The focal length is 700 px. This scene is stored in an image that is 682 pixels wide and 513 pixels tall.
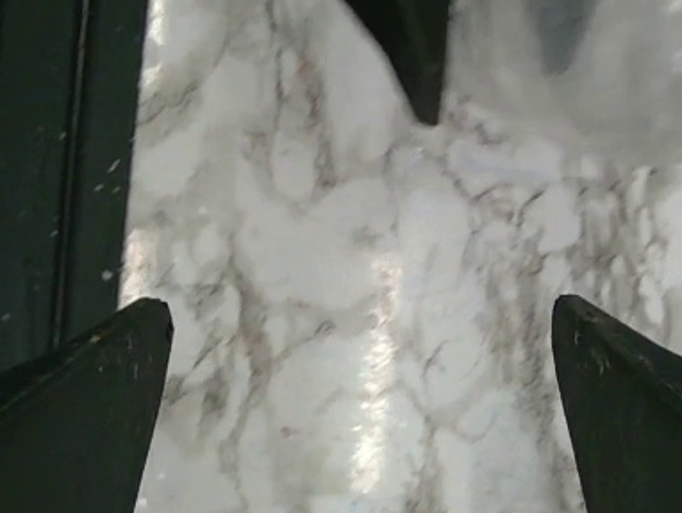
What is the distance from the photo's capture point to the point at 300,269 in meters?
0.428

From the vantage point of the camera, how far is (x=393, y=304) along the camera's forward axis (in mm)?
434

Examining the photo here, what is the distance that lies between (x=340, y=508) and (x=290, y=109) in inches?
9.89

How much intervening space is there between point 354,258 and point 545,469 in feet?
0.620

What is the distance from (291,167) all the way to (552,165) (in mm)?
160

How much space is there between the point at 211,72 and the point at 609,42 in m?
0.316

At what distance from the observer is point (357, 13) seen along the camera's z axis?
219 mm

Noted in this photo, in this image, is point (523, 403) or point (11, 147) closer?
point (11, 147)

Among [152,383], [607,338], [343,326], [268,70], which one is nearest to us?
[607,338]

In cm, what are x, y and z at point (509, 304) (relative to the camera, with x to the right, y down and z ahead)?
(10.7, 3.0, 43.8)

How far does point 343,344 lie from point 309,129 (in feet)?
0.433

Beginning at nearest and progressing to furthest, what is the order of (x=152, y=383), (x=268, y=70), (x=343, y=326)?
(x=152, y=383)
(x=268, y=70)
(x=343, y=326)

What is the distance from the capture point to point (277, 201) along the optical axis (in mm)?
420

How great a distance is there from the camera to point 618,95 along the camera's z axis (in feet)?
0.417

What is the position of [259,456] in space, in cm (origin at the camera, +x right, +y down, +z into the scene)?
(-5.0, 12.4, 44.5)

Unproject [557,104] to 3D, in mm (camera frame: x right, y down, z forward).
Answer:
(45, -32, 143)

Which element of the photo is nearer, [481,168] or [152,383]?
[152,383]

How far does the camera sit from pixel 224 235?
42.2 cm

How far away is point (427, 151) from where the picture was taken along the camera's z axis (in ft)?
1.377

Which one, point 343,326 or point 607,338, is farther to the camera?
point 343,326

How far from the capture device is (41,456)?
9.8 cm

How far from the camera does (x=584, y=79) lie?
5.16 inches
